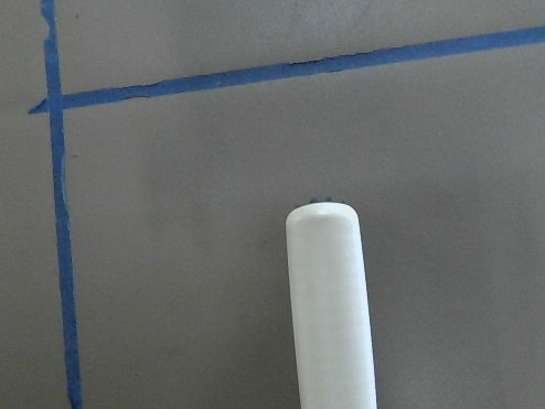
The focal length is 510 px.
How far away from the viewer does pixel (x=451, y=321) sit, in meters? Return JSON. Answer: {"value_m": 0.312}
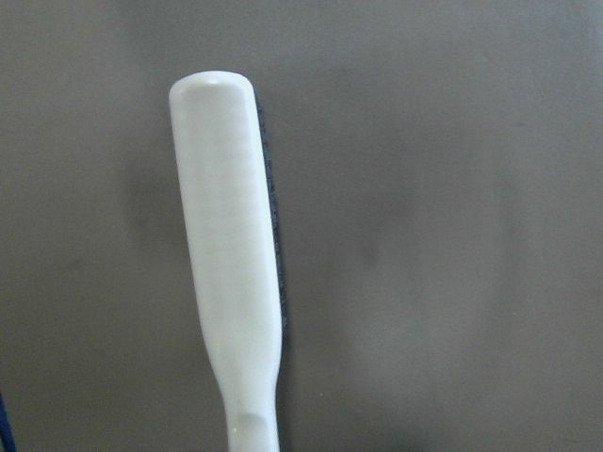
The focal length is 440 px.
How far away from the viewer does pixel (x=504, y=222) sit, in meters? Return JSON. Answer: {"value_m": 0.256}
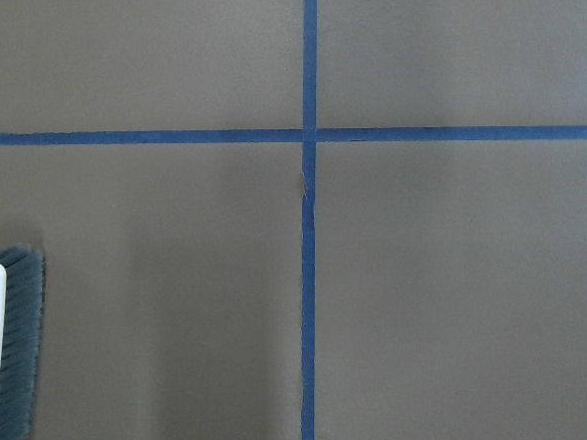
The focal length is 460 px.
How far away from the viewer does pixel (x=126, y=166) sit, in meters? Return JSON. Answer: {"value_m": 0.360}
